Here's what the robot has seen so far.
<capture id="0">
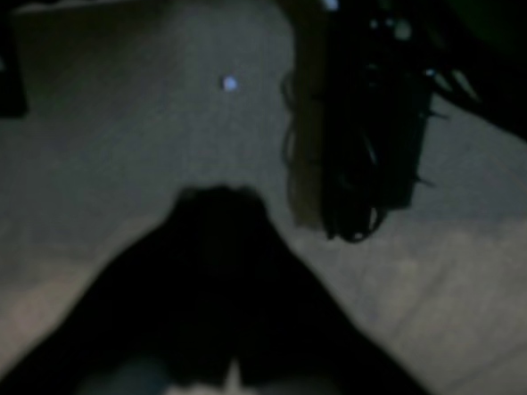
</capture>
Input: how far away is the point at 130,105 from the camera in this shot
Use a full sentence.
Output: The point at 130,105 appears at a camera distance of 65.4 cm.
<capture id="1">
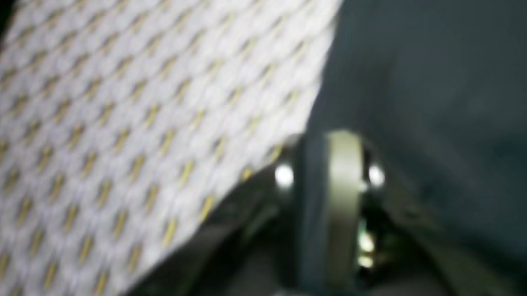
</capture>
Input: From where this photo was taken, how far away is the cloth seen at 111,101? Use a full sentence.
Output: From where the picture was taken, the cloth seen at 111,101 is about 29.6 cm away.
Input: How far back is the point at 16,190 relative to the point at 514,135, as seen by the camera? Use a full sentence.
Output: Seen from the camera, the point at 16,190 lies further off than the point at 514,135 by about 10.8 cm.
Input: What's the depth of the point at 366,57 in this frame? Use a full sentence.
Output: The camera sees the point at 366,57 at a depth of 23.7 cm.
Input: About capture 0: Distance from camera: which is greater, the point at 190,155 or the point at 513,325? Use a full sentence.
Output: From the camera's viewpoint, the farther of the point at 190,155 and the point at 513,325 is the point at 513,325.
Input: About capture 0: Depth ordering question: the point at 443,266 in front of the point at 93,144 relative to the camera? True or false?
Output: False
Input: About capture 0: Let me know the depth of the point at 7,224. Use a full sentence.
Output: Relative to the camera, the point at 7,224 sits at a depth of 73.7 cm.
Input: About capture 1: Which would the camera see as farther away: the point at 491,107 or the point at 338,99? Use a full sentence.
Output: Of the two, the point at 491,107 and the point at 338,99, the farther is the point at 338,99.
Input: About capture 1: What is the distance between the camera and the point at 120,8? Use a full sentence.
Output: Seen from the camera, the point at 120,8 lies at a depth of 32.9 cm.
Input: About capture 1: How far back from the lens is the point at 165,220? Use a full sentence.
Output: As far as I can tell, the point at 165,220 is 24.4 cm from the camera.
